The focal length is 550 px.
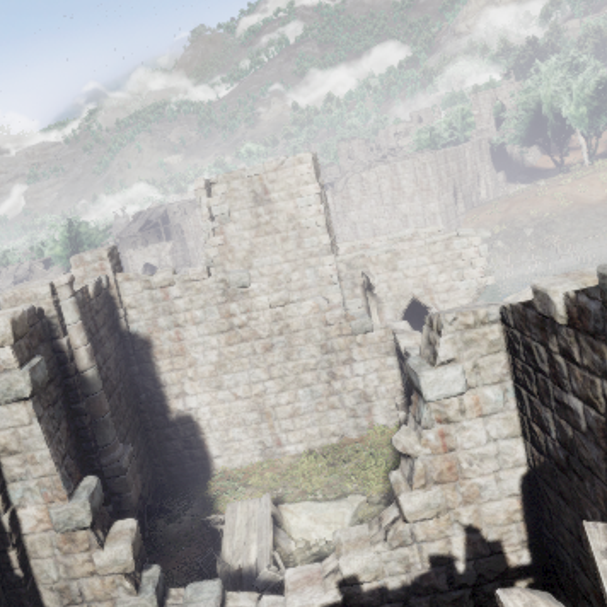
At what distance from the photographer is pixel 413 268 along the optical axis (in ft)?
77.3

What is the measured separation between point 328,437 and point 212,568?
20.2 feet

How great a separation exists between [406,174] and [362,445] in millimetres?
34436

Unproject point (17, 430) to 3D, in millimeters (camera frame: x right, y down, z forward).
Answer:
(-4807, 2131, 8734)

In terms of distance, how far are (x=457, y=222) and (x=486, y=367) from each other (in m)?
44.7

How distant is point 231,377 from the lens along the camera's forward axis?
18452 millimetres

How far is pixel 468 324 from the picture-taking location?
8.97 meters

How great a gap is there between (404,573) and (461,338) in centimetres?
406

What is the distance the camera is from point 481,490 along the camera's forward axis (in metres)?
9.61

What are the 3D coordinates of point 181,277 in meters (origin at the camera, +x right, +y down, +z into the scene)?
(-4.08, -0.90, 17.60)

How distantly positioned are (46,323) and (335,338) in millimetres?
9411

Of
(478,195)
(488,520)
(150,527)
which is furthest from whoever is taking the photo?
(478,195)

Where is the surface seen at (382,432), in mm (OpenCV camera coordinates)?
(2365, 4026, 18486)

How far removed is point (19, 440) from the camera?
8.78 m

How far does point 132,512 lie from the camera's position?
14.1m

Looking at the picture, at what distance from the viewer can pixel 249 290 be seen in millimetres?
17887

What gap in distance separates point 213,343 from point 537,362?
11.8m

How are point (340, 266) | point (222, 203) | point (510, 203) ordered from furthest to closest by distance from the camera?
point (510, 203) → point (340, 266) → point (222, 203)

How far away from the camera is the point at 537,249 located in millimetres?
44980

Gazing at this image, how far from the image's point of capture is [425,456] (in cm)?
939

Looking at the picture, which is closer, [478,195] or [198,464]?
[198,464]

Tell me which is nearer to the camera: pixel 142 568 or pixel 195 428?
pixel 142 568
